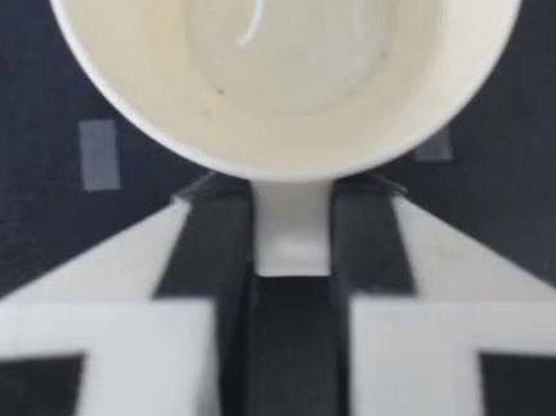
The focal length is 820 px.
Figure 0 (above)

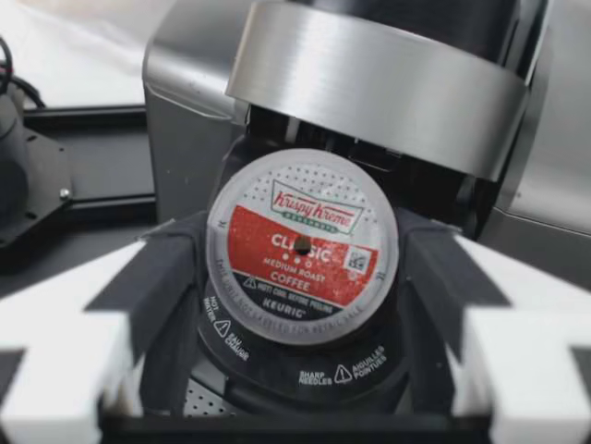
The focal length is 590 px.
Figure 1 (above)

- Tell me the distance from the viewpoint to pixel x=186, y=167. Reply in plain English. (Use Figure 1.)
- Approximately 29.8 cm.
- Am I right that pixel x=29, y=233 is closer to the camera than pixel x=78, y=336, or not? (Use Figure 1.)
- nope
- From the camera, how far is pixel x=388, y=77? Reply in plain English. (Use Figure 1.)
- Somewhere near 14.1 cm.
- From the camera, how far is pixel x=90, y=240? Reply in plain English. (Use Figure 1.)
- Pixel x=90, y=240 sits about 56.9 cm away.
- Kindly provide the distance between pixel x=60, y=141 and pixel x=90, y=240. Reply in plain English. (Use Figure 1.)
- Roughly 16.0 cm.
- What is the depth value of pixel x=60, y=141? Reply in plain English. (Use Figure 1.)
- 66.5 cm or so.
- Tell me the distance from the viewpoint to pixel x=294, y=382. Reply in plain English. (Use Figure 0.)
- It's 22.6 cm away.
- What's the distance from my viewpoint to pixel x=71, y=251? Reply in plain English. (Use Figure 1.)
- 55.5 cm from the camera.
